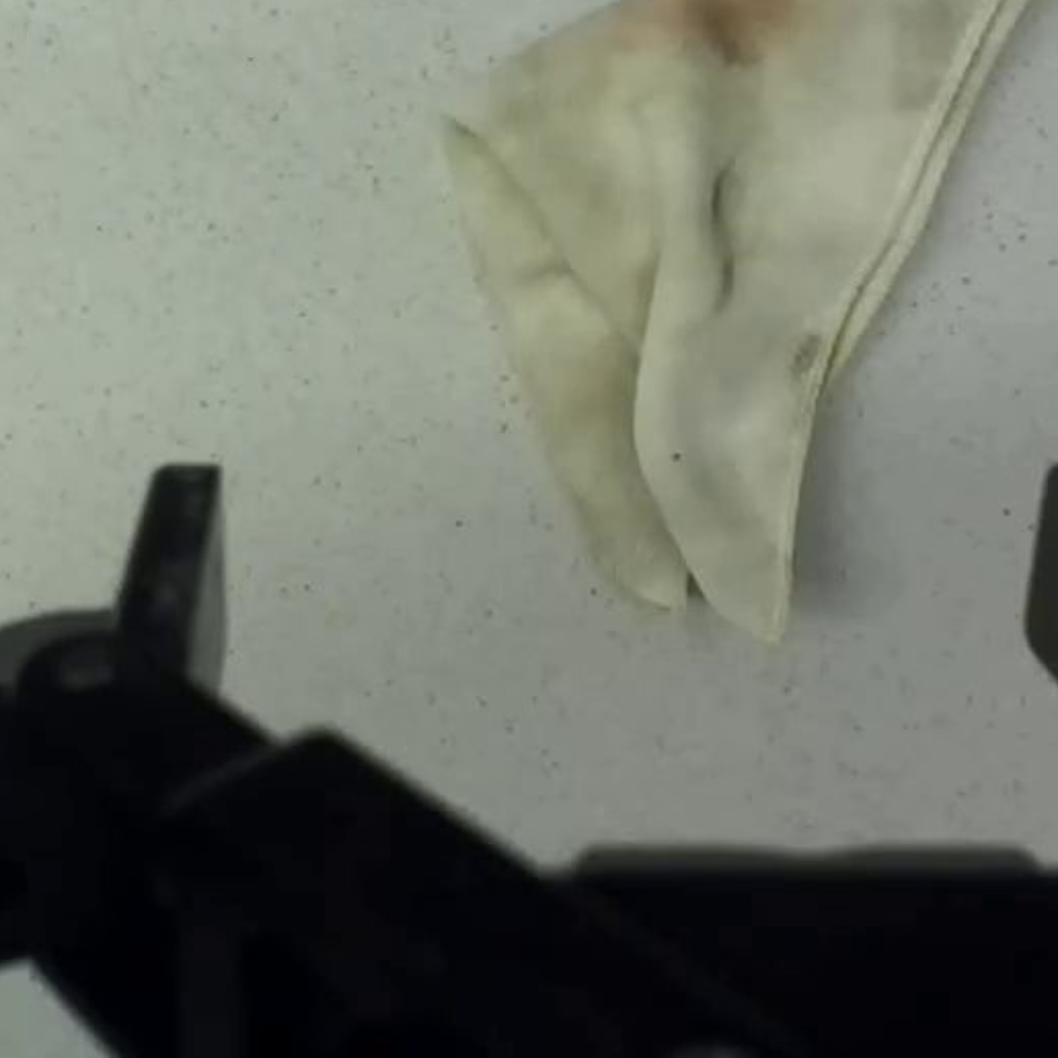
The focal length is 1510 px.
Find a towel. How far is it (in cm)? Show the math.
Position in the image: (695, 157)
Endpoints: (489, 78), (907, 251)
Span in pixels = sqrt((907 - 489)^2 + (251 - 78)^2) = 452 px
Physical span: about 14.5 cm
Distance = focal length * physical span / span in pixels = 1510 * 14.5 / 452 = 48.4 cm
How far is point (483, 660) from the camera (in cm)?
52.6
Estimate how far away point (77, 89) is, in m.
0.48
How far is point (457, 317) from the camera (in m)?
0.49
